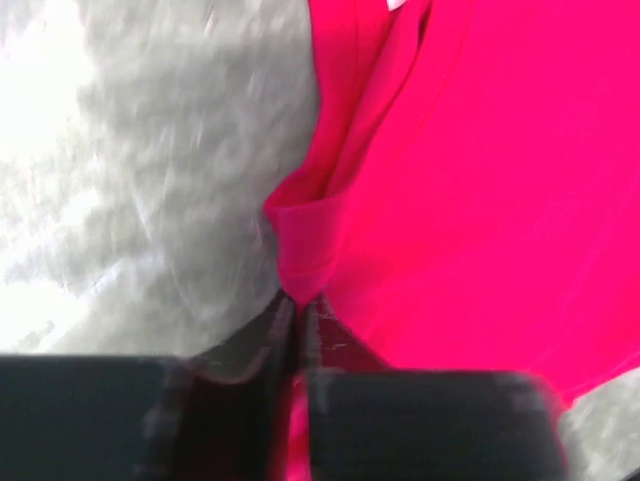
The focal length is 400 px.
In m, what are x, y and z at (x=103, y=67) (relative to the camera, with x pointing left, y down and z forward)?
(0.062, -0.049, 0.113)

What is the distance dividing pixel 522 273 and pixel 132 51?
192 mm

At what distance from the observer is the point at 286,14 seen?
0.423 feet

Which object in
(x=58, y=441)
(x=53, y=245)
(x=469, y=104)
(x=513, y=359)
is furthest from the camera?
(x=513, y=359)

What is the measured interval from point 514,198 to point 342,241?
8.9 centimetres

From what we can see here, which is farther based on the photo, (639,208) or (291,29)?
(639,208)

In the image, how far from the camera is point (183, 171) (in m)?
0.130

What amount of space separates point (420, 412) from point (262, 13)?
0.130m

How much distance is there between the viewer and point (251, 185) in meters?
0.140

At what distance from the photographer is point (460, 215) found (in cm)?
17.4

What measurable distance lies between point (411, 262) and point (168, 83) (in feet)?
0.370

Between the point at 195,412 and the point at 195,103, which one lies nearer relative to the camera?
the point at 195,412

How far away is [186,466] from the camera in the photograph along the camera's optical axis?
0.120 feet

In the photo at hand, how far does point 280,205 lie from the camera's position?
0.141 meters

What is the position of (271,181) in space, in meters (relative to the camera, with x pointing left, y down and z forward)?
(0.017, -0.021, 0.142)

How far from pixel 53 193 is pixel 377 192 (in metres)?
0.108

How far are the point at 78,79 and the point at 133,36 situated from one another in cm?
2.0

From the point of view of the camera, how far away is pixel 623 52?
18.0 cm

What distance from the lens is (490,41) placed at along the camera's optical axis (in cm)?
15.4

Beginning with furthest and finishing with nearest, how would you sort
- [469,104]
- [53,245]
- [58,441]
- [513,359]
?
[513,359]
[469,104]
[53,245]
[58,441]

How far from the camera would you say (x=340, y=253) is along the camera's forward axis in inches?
6.10

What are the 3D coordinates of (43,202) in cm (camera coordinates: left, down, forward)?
(8.2, -1.1, 11.7)

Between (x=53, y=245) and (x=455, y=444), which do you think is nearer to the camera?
(x=455, y=444)
